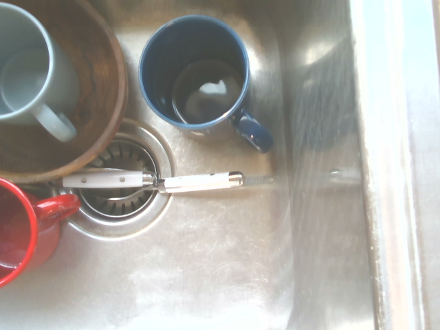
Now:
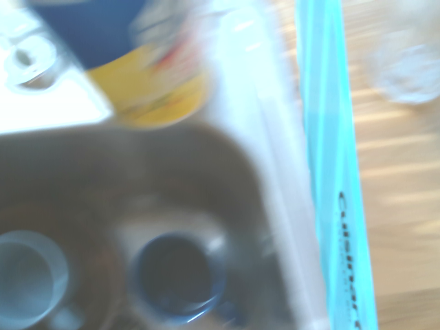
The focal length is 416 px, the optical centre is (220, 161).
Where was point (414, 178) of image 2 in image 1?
out of view
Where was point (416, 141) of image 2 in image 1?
out of view
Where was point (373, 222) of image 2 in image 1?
out of view
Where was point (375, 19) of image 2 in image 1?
out of view
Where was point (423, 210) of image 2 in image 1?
out of view
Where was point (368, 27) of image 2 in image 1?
out of view
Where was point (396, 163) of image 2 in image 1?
out of view
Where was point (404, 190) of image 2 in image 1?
out of view
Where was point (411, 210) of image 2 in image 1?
out of view
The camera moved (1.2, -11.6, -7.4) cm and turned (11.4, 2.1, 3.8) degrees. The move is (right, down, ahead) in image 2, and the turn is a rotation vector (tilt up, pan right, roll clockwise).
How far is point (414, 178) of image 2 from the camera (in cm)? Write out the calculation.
Same point in image 1: out of view, so can't triangulate
Estimated depth ≈ 32.6 cm
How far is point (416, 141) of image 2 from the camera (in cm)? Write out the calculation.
Same point in image 1: out of view, so can't triangulate
Estimated depth ≈ 33.4 cm
